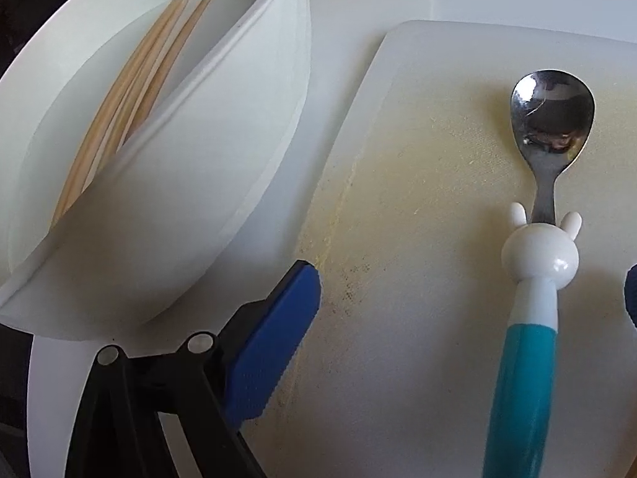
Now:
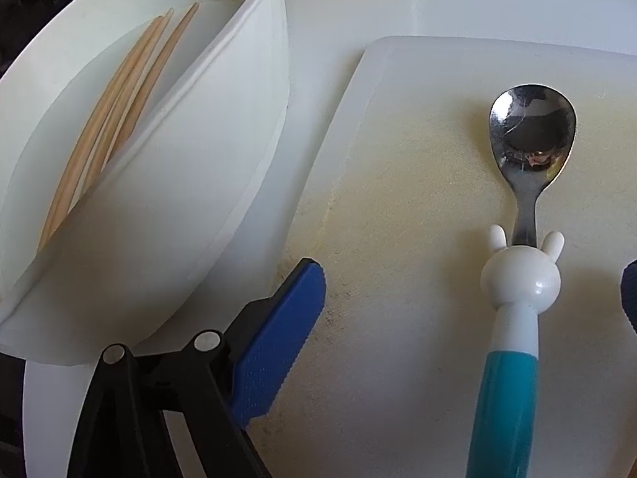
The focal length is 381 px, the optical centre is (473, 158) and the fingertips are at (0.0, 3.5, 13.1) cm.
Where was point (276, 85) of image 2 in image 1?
[298, 65]
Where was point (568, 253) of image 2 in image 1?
[585, 233]
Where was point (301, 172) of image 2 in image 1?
[321, 151]
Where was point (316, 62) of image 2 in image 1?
[336, 45]
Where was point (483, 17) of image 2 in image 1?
[501, 4]
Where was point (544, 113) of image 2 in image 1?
[564, 97]
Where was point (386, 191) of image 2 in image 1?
[407, 169]
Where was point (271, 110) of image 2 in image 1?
[293, 90]
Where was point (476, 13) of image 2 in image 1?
[495, 0]
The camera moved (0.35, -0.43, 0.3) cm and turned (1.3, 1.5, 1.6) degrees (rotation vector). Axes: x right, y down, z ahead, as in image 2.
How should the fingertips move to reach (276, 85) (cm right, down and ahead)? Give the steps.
Same point in image 1: (298, 65)
Lens distortion: too large to triangulate
Depth by eye: about 14.0 cm
Right of the camera: about -8.1 cm
Down from the camera: about -3.0 cm
Offset = (right, down, depth) - fingertips = (-8.1, -3.0, 14.0) - (0.0, 3.5, 13.1) = (-8.1, -6.5, 0.9) cm
Between the fingers? no
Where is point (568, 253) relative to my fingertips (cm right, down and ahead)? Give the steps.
Same point in image 1: (585, 233)
Lens distortion: small
Corrected for the turn = (585, 233) rotated by (-1.3, -1.5, -1.6) degrees = (577, 238)
Parallax in y = 238 - 253 = -15 px
Pixels from centre = 238 - 158 = 80 px
Depth = (focal length * move down - pixels from centre * move ahead) / parallax = (381 * (-0.43) - 80 * 0.3) / (-15) = (-163.83 - 24) / (-15) = -187.83 / (-15) = 12.5 cm
Right of the camera = (x - centre x) * depth / focal length = (568 - 473) * 12.5 / 381 = 3.1 cm
Down from the camera = (y - centre y) * depth / focal length = (253 - 158) * 12.5 / 381 = 3.1 cm
Offset = (right, down, depth) - fingertips = (3.1, 3.1, 12.5) - (0.0, 3.5, 13.1) = (3.1, -0.4, -0.6) cm
Between the fingers? maybe
